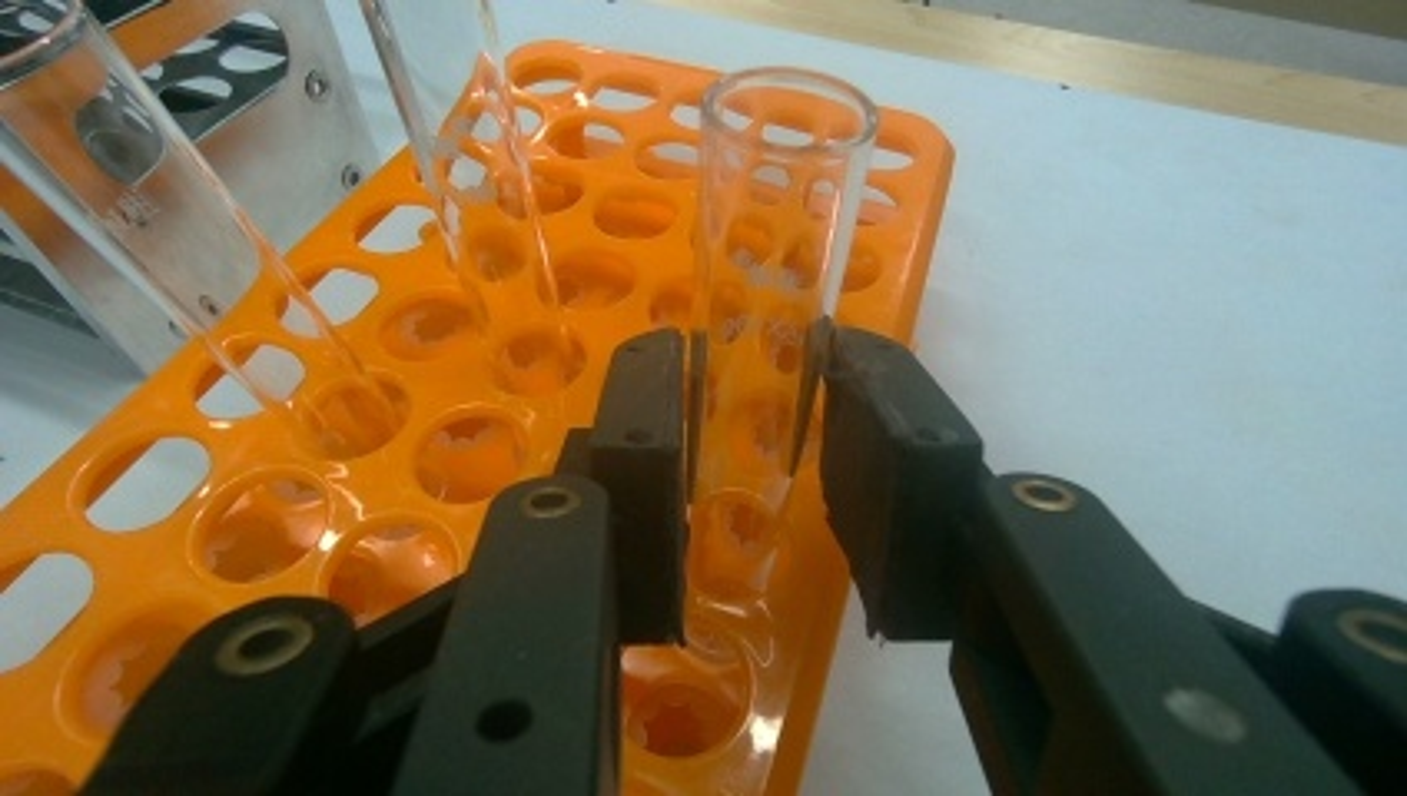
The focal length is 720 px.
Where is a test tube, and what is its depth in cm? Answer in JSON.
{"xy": [788, 117], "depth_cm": 7.7}
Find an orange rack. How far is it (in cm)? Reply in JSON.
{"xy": [260, 522], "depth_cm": 11.0}
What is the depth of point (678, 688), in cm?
9.3
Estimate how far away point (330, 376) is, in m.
0.127
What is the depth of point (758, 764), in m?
0.090
